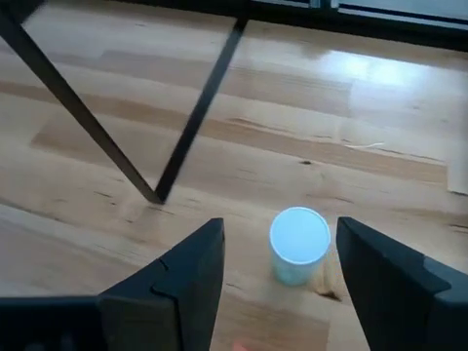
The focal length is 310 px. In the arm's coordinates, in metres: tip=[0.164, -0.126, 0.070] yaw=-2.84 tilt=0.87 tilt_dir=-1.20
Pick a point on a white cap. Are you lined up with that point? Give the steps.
White cap: pixel (300, 247)
Where the gripper would land if lowered straight down: (286, 251)
Offset right in the image ~ 0.006 m
Offset up in the image ~ 0.001 m
Image right, in the arm's axes = (cos(yaw), sin(yaw)) = (cos(-2.84), sin(-2.84)) = (-0.955, -0.297)
Image up, in the arm's axes = (-sin(yaw), cos(yaw)) = (0.297, -0.955)
Move = offset right * image right + offset up * image up = 0.006 * (-0.955, -0.297) + 0.001 * (0.297, -0.955) = (-0.005, -0.003) m
New position = tip + move = (0.164, -0.126) + (-0.005, -0.003) = (0.159, -0.129) m
Length of the move = sqrt((-0.005)**2 + (-0.003)**2) = 0.006 m
Lined up (within 0.02 m)? 0.006 < 0.02, so yes
